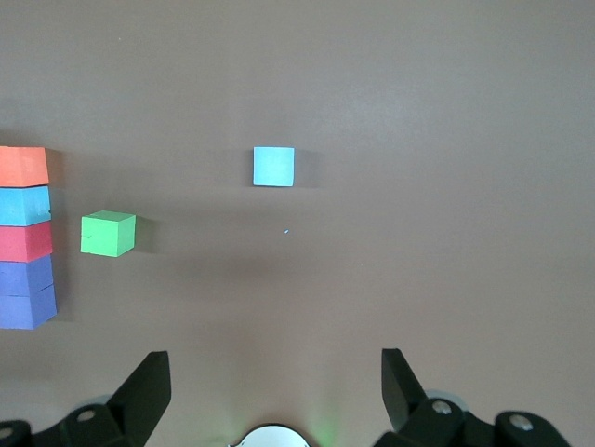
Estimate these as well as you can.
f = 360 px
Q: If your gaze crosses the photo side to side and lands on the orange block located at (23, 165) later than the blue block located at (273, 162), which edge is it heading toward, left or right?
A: Left.
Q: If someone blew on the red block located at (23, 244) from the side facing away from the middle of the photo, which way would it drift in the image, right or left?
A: Right.
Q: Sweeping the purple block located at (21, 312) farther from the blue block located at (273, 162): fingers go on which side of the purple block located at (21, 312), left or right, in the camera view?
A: Right.
